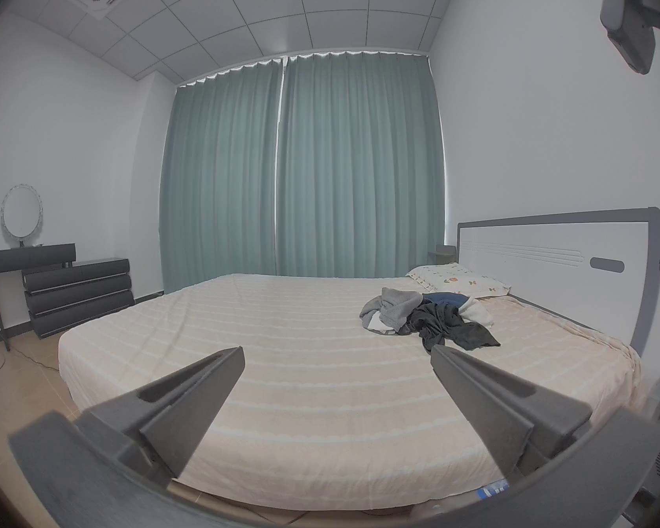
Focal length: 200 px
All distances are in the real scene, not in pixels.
point-to-point distance point column 389, row 340–point column 403, row 270: 1.41 meters.
farthest of point column 379, row 292 and point column 253, row 240: Point column 253, row 240.
point column 318, row 191 camera range: 1.89 meters.
camera range to point column 436, row 240: 1.87 meters.
nearest to cam (point column 403, row 270|point column 389, row 340): Point column 389, row 340.
point column 345, row 65 depth (from camera): 1.64 meters.
measured distance point column 345, row 65 to point column 379, row 292: 2.39 meters.
